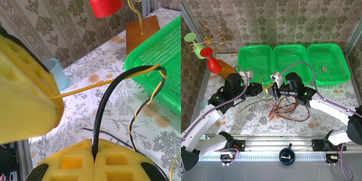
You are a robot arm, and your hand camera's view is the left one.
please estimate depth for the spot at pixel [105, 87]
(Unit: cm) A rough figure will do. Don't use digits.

Forty-five centimetres.

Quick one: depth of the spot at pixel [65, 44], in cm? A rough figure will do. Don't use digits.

Sixty-three centimetres.

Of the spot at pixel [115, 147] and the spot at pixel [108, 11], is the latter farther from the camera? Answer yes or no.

Yes.

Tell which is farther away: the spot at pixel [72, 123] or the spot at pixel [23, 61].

The spot at pixel [72, 123].

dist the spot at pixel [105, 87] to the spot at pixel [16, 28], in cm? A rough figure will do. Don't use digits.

Thirty-eight centimetres.

